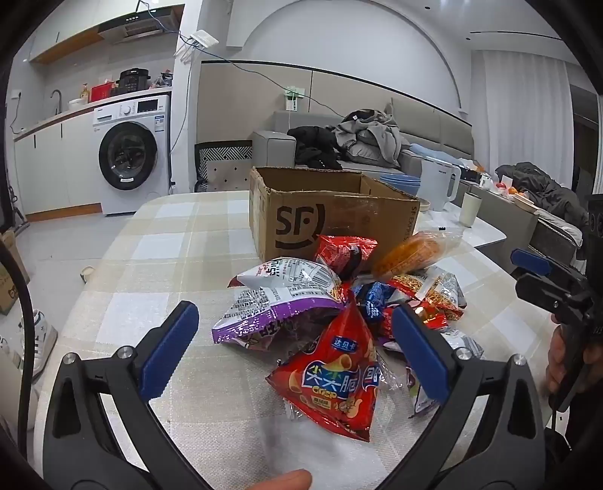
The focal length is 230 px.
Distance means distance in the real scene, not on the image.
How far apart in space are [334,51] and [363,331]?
316.6cm

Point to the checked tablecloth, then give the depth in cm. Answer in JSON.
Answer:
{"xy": [158, 264], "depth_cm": 32.3}

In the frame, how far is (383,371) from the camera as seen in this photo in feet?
0.641

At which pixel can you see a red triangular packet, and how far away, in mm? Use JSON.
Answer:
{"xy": [331, 377], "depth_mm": 124}

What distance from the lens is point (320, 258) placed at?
29.3cm

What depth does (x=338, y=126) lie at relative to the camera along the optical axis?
89.51 inches

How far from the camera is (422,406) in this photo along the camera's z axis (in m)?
0.146

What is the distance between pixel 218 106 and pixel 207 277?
2423mm

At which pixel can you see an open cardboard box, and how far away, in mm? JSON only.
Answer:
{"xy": [320, 211], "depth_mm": 283}

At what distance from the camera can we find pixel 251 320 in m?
0.147

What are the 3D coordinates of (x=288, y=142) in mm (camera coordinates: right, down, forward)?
(-44, -709, 1650)

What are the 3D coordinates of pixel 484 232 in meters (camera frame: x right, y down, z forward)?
(0.973, -0.020, 0.895)

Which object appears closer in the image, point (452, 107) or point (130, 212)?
point (130, 212)

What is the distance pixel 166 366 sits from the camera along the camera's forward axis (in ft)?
0.219

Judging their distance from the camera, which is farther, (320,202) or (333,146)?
(333,146)

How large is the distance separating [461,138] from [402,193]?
4296 mm

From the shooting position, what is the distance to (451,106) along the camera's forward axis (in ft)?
9.613

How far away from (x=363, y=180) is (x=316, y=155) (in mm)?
1436

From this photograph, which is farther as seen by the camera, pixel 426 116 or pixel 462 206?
pixel 426 116

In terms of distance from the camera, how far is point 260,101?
2.234 meters

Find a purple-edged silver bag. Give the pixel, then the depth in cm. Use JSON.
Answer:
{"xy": [271, 305], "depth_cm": 15.5}
